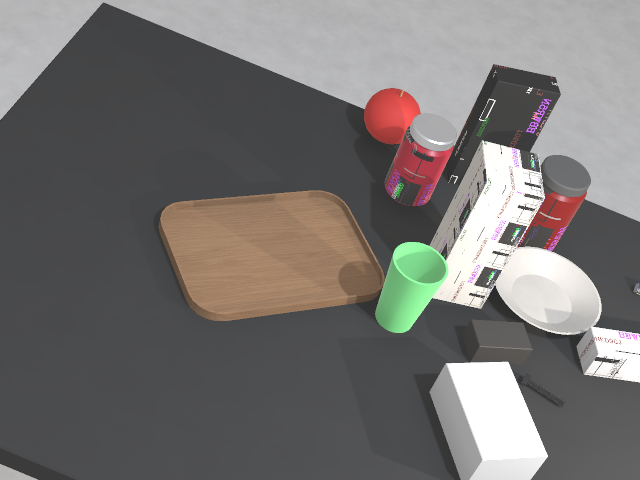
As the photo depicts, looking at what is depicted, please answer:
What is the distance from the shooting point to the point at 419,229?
4.681 feet

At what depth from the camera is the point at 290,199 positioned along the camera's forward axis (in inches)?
54.90

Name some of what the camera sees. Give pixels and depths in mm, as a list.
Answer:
- box [504, 115]: 1428 mm
- cup [406, 292]: 1233 mm

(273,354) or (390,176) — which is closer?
(273,354)

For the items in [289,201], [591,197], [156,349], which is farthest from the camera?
[591,197]

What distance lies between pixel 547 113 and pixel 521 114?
33 mm

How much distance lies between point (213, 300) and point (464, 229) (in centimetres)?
29.5

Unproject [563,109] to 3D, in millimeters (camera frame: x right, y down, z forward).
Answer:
(684, -367, 3126)

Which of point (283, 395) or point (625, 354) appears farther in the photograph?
point (625, 354)

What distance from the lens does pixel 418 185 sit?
141.9 cm

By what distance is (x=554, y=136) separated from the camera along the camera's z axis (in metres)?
3.022

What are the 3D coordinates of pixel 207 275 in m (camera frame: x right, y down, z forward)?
(-0.128, 0.040, 1.268)

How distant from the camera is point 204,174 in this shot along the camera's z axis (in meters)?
1.388

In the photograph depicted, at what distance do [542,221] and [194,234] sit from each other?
44.0 centimetres

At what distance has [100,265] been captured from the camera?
4.063ft

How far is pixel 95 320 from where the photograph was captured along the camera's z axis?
1184mm

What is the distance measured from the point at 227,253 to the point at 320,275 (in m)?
0.113

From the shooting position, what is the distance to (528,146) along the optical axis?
146.7cm
